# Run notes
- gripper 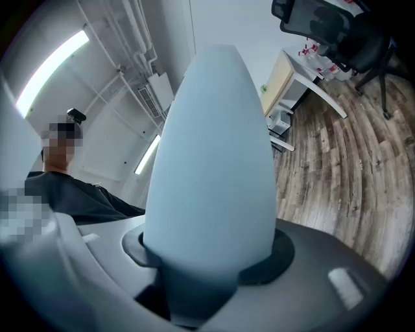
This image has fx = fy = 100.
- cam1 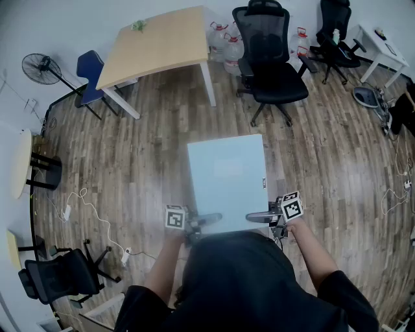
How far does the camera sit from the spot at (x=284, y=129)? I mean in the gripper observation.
1.88 meters
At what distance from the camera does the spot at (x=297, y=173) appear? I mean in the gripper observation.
1.19 meters
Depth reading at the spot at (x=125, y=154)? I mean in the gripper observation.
2.62 meters
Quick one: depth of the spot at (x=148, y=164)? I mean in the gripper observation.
3.69 meters
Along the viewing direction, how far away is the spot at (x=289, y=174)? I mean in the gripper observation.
1.38 meters
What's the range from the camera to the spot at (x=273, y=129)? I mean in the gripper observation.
2.08 meters
